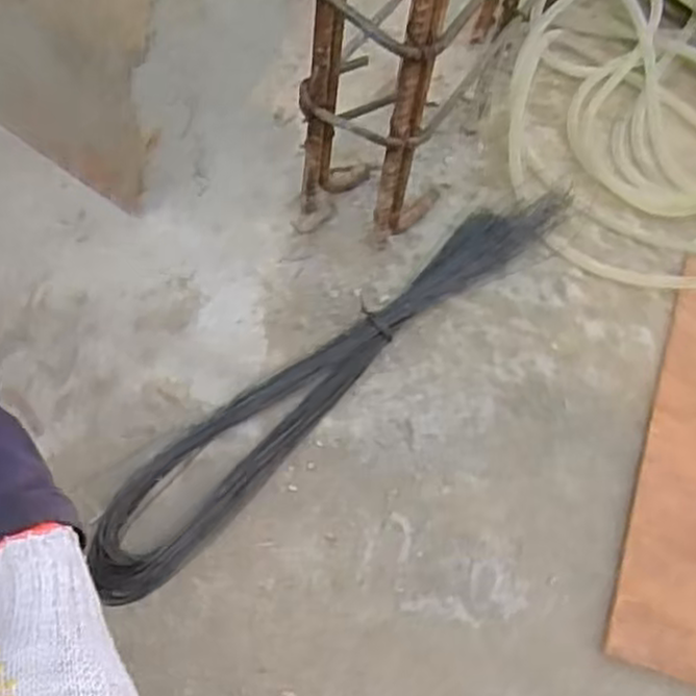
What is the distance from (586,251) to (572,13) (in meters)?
0.26

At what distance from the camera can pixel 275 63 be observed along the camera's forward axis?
76.2 cm

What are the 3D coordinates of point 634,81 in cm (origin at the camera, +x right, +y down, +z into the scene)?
(25.0, -23.3, 74.4)

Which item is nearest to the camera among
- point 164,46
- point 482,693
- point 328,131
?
point 482,693

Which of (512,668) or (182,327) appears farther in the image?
(182,327)

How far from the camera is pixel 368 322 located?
0.61 meters

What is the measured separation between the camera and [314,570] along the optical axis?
534mm

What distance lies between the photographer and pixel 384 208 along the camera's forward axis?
1.989 ft

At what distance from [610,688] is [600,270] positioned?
314 millimetres

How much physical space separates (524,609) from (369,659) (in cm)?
10.7

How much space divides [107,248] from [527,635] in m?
0.43

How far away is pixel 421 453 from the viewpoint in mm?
579

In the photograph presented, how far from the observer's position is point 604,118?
73.3 centimetres

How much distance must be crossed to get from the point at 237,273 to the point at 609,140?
1.139ft

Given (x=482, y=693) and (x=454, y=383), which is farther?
(x=454, y=383)

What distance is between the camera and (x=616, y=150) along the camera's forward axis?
0.73m

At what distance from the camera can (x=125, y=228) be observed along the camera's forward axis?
0.66 metres

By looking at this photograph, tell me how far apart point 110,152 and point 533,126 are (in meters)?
0.36

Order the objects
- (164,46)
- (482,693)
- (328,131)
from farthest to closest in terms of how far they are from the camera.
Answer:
1. (164,46)
2. (328,131)
3. (482,693)

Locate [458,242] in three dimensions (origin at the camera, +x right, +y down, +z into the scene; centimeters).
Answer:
(8.7, -8.3, 65.8)

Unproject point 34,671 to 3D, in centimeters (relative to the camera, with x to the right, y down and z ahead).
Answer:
(-9.7, 10.0, 24.1)

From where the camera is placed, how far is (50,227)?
2.138 feet

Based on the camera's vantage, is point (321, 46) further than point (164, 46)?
No
